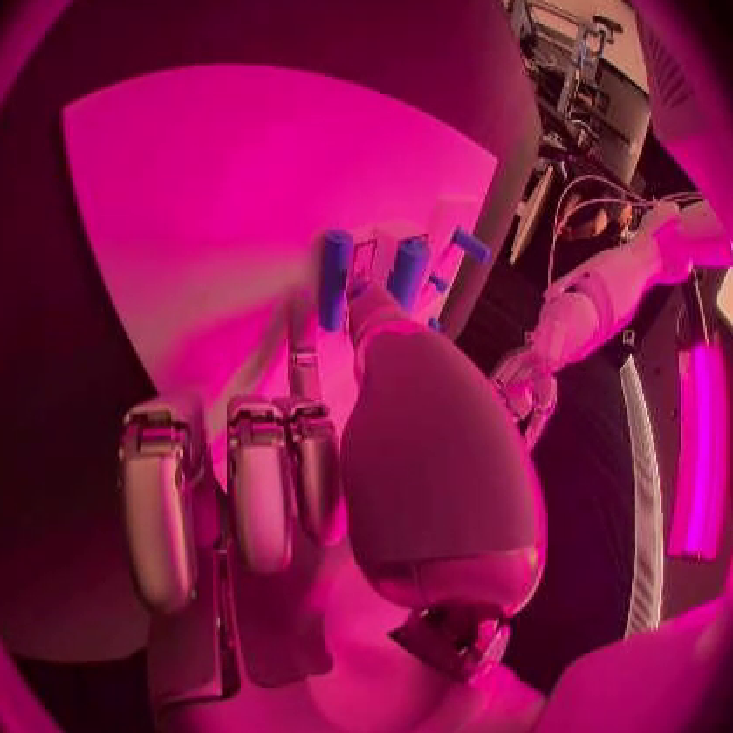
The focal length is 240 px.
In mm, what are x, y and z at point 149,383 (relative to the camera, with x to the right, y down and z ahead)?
(-96, 5, 76)

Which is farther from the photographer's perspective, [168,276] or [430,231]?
[430,231]

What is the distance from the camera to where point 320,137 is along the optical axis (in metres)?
0.084

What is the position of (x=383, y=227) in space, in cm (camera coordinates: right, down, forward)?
(1.2, -7.3, 14.4)

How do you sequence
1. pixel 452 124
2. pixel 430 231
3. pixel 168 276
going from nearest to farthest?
1. pixel 168 276
2. pixel 452 124
3. pixel 430 231

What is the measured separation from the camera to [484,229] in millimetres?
359

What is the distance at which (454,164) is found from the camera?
0.177 metres

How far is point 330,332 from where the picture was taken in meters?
0.170

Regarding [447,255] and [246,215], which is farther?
[447,255]

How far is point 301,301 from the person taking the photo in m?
0.130

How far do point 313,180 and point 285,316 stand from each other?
2.40 inches

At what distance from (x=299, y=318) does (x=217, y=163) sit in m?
0.077

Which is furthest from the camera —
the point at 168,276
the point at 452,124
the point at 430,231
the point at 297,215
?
the point at 430,231

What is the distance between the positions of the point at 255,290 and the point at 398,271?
0.304 feet

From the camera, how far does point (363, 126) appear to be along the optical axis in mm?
96

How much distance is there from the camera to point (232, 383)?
11.8 cm

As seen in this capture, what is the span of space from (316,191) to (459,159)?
0.532 ft

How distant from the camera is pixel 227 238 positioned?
78mm

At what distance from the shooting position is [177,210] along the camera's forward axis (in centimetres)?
5.7

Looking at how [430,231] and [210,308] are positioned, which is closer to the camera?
[210,308]

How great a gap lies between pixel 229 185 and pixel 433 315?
12.41 inches

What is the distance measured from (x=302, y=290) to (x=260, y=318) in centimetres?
2.7

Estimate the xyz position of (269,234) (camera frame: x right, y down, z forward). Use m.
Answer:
(-0.043, -0.048, 0.093)
